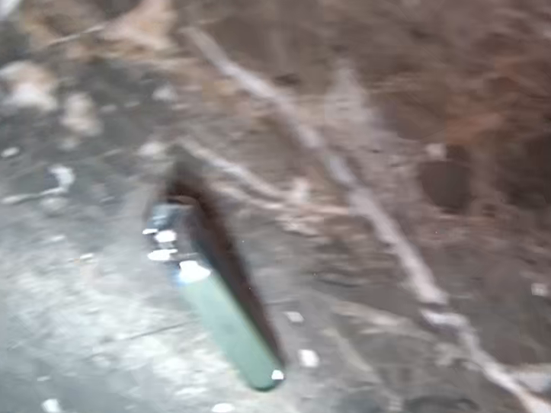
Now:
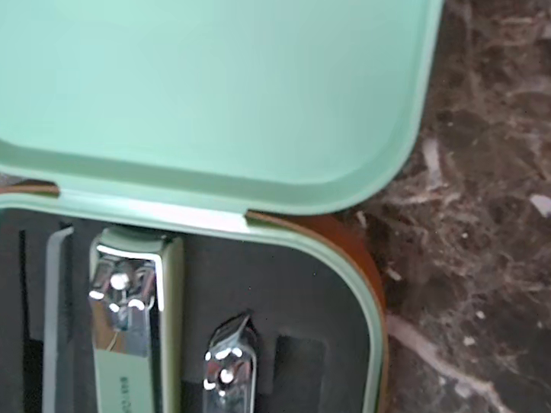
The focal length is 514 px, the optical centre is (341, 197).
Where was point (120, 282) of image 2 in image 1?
out of view
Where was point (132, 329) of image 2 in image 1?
out of view
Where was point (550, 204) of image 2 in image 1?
out of view
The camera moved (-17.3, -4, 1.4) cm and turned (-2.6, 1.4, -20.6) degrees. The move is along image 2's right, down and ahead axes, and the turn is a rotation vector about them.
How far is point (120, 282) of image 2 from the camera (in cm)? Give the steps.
Same point in image 1: out of view, so can't triangulate
Depth ~ 11.3 cm
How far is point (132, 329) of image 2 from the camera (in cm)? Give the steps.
Same point in image 1: out of view, so can't triangulate
Depth ~ 11.5 cm
